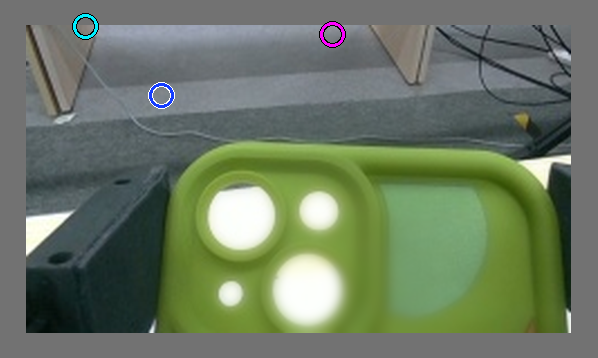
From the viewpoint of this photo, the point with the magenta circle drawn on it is 2.0 m away.
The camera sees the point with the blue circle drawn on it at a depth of 1.6 m.
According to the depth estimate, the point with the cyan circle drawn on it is 1.8 m from the camera.
